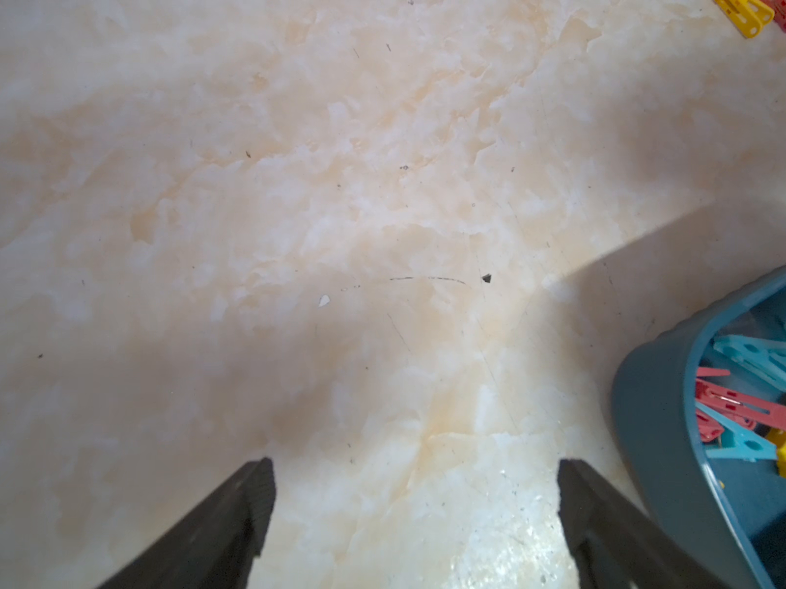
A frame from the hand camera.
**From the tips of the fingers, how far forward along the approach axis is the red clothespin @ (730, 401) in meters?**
0.084

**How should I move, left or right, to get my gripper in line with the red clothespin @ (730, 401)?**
right

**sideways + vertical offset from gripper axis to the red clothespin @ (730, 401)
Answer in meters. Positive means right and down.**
(0.192, 0.056)

